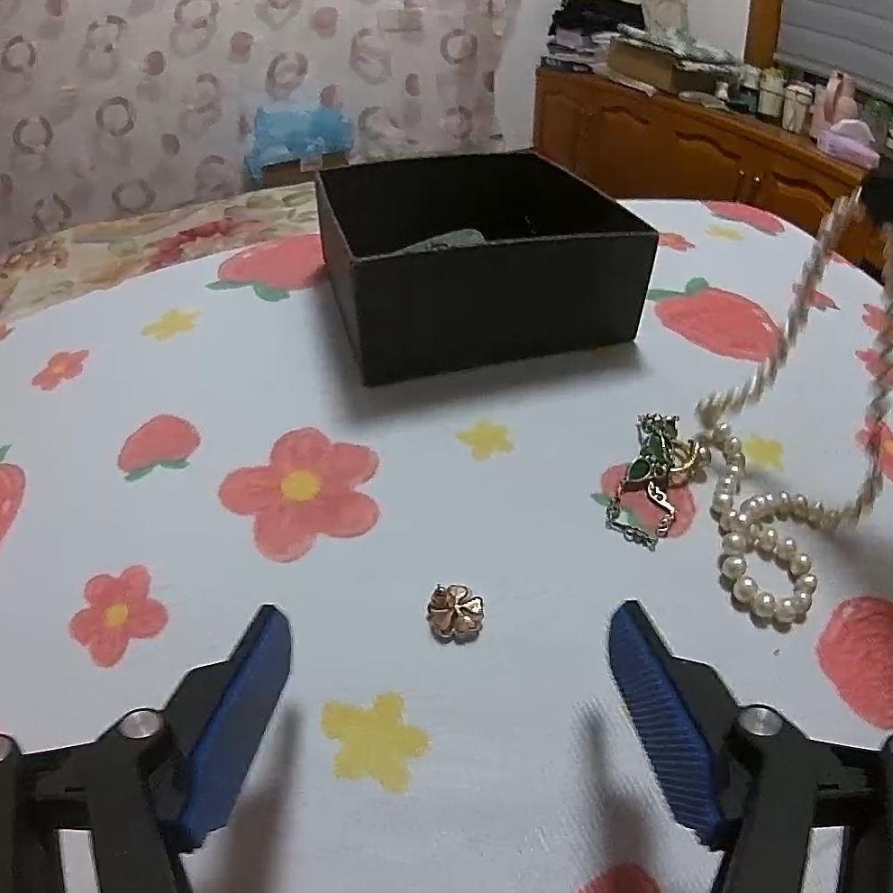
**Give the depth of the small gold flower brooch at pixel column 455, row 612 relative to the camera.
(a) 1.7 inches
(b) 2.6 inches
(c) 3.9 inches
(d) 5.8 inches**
d

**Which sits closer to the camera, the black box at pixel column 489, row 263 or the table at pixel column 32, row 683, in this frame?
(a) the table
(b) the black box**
a

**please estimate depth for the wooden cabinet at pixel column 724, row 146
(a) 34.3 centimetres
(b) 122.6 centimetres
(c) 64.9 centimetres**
b

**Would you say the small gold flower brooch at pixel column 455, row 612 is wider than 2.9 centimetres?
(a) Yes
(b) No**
b

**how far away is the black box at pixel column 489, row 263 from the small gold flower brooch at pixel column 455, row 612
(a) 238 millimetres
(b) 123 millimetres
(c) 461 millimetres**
b

